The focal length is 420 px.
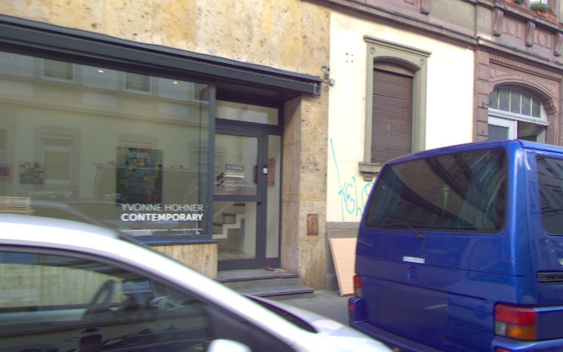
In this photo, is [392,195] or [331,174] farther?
[331,174]

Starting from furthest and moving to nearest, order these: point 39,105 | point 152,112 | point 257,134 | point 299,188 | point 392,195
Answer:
point 152,112, point 39,105, point 257,134, point 299,188, point 392,195

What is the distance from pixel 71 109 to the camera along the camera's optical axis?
9772 mm

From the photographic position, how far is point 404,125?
748 cm

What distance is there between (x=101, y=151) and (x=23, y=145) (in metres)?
1.49

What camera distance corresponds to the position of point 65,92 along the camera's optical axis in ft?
31.8

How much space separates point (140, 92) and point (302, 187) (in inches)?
233

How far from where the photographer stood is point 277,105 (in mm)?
6876

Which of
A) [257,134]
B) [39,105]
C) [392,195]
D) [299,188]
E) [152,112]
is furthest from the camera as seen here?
[152,112]

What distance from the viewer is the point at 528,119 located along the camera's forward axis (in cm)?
929

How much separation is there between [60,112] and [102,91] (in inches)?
39.2

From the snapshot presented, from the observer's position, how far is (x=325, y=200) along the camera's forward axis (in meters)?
6.56

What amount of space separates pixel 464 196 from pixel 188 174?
28.9 feet

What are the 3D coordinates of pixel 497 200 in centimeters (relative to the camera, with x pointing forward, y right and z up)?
(251, 133, -14)

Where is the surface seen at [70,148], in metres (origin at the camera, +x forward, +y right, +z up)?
(9.71, -4.68, 0.59)

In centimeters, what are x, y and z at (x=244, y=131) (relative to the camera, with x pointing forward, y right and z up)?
(657, -56, 65)

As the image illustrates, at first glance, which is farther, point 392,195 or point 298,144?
point 298,144

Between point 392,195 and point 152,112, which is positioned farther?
point 152,112

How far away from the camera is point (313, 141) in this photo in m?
6.43

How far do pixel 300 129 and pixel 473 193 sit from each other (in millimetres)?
3828

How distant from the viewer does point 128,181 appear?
10.1 m

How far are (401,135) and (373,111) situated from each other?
763mm

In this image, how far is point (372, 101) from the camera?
7163 millimetres
